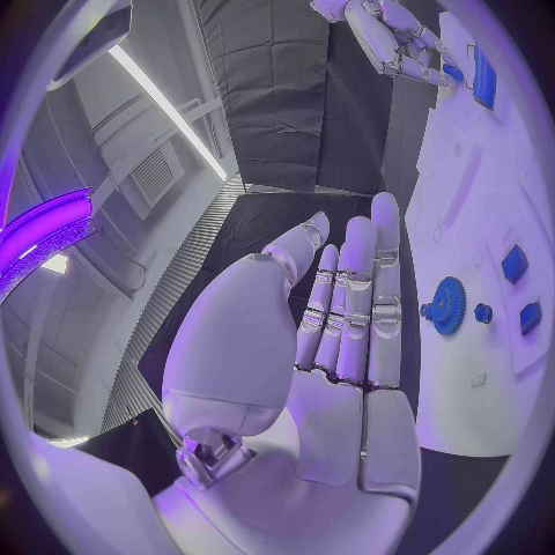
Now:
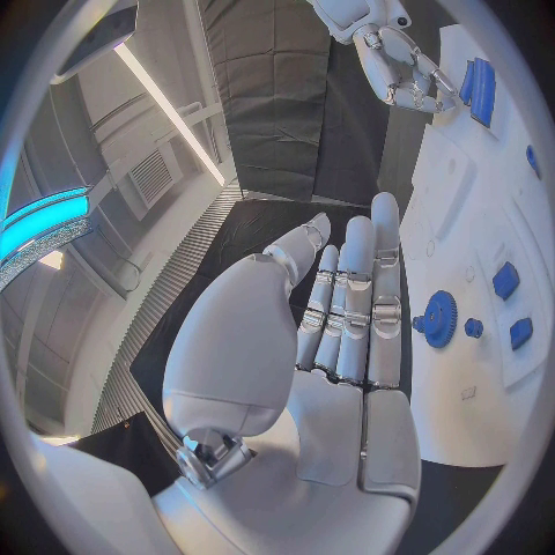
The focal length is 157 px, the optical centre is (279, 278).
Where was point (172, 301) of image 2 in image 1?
[178, 297]
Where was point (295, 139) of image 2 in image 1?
[296, 130]
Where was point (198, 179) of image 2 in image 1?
[200, 176]
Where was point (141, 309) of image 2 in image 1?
[147, 307]
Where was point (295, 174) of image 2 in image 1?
[297, 165]
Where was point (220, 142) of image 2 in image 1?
[220, 137]
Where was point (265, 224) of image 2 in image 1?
[268, 217]
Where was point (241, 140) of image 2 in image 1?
[241, 133]
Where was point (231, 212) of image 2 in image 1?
[234, 206]
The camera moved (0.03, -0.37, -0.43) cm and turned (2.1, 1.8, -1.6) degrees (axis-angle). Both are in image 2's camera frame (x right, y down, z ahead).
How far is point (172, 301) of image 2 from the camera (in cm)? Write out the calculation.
Same point in image 1: (178, 297)
Lens distortion: too large to triangulate
Depth ≈ 100.4 cm
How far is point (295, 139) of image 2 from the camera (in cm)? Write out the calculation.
Same point in image 1: (296, 130)
Lens distortion: too large to triangulate
Depth ≈ 89.1 cm
